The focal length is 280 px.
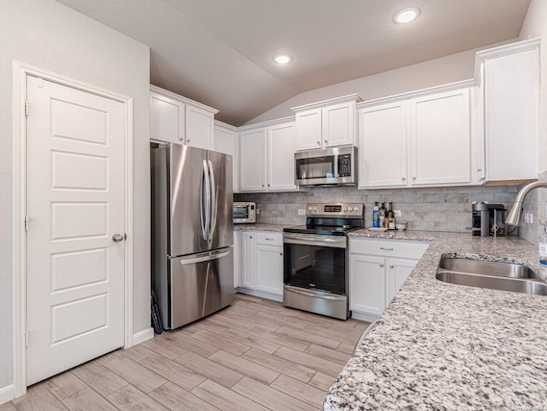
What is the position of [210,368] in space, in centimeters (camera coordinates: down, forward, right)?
(123, 216, -48)

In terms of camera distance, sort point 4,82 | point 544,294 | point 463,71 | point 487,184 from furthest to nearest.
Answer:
point 463,71 → point 487,184 → point 4,82 → point 544,294

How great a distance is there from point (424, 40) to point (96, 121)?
302cm

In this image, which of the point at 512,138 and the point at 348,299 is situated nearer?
the point at 512,138

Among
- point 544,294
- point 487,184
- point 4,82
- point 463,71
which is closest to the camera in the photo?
point 544,294

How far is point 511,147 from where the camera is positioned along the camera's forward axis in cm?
203

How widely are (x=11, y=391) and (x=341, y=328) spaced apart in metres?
2.50

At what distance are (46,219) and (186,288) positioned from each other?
1.28m

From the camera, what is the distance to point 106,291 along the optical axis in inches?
93.2

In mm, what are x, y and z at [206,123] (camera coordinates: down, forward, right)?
(-983, 3451, -803)

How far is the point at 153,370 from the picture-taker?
7.05 ft

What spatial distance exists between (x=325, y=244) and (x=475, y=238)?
4.53 ft

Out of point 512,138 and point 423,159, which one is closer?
point 512,138

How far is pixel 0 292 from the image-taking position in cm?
185

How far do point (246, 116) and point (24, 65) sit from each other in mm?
2728

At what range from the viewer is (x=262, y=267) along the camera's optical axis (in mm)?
3615

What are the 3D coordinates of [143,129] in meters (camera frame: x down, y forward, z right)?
(-0.68, 2.60, -1.16)

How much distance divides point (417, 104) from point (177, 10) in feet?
7.81

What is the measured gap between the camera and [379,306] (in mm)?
2794

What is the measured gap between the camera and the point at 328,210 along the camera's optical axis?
12.0ft

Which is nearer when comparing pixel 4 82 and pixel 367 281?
pixel 4 82

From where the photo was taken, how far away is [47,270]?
2.06 meters

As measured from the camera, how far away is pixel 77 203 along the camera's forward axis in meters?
2.20
